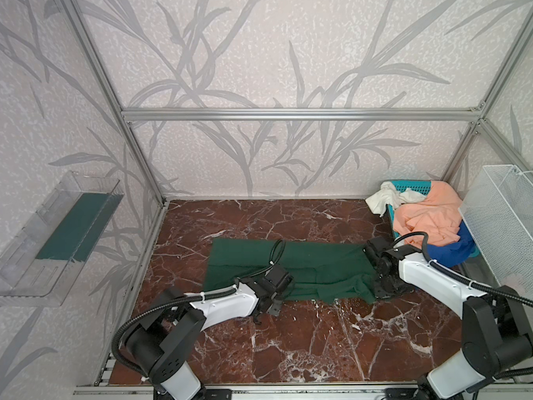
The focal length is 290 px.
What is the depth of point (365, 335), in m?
0.871
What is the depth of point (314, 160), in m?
1.147
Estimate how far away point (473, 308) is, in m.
0.457
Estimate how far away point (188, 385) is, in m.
0.611
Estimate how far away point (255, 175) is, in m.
1.198
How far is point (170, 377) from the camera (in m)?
0.482
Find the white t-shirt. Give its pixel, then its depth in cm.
(387, 197), 109.4 cm
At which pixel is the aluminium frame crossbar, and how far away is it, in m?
(451, 114), 0.971 m
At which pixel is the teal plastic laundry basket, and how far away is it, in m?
(424, 186), 1.167 m
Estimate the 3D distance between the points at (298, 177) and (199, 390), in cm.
83.6
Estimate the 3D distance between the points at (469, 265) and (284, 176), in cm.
78.4
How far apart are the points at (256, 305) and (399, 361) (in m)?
0.478
